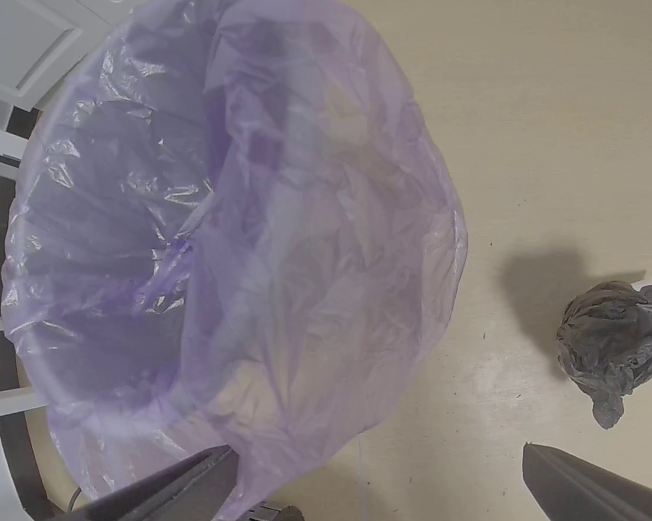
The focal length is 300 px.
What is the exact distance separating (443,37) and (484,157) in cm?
18.2

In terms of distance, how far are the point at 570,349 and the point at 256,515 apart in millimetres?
343

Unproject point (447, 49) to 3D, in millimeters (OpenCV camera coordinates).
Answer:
(140, -270, 327)

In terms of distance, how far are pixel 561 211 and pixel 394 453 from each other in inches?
12.54

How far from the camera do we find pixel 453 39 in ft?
1.068

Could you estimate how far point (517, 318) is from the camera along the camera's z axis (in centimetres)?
26.3

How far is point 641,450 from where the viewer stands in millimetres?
184

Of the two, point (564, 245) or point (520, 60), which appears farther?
point (520, 60)

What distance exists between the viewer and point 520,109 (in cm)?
28.7

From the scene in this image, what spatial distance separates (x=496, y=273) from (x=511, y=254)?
0.025 metres

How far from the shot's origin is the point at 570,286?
0.247m

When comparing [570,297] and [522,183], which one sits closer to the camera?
[570,297]

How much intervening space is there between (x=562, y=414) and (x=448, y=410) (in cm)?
12.4

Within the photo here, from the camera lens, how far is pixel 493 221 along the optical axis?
285mm

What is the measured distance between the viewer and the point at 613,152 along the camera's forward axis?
243 millimetres

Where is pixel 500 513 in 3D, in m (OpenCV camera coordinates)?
(0.187, 0.280, 0.234)

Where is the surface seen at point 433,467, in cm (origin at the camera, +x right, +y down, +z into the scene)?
(11.1, 22.3, 27.0)

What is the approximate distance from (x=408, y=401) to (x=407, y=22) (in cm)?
47.7

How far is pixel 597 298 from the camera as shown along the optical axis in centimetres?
14.4

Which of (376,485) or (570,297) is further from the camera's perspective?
(376,485)

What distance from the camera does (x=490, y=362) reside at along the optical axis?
26.7 centimetres
